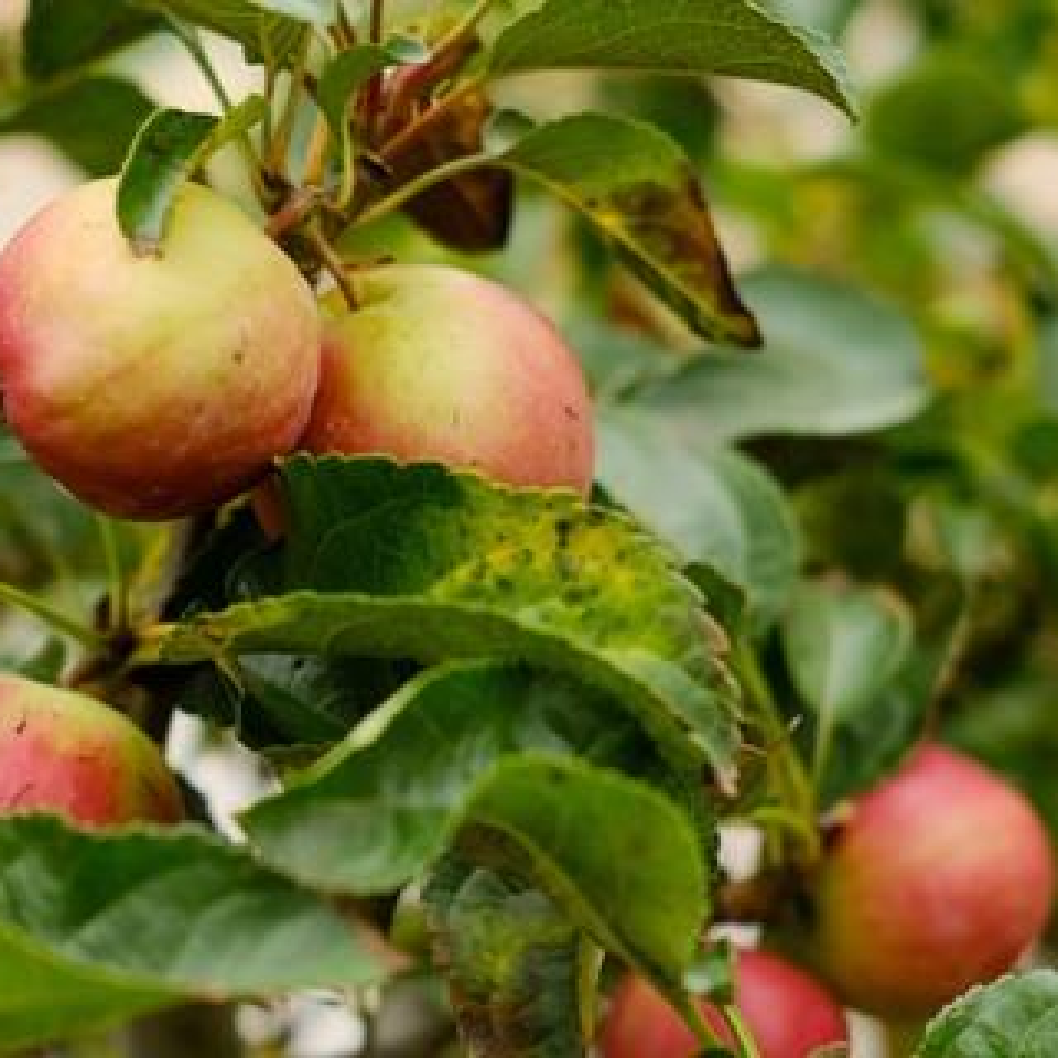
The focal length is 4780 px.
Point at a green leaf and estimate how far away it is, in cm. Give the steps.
Location: (481, 590)
Edge pixels: (282, 550), (719, 636)
Apparent size = sqrt((719 - 282)**2 + (636 - 550)**2) = 445 px
Physical size ~ 7.5 cm
Depth = focal length * physical size / apparent size = 4780 * 7.5 / 445 = 80.6 cm
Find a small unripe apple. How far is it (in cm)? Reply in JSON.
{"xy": [153, 352], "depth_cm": 80.0}
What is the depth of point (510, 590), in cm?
80.3
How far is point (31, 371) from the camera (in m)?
0.81
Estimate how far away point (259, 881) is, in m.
0.76
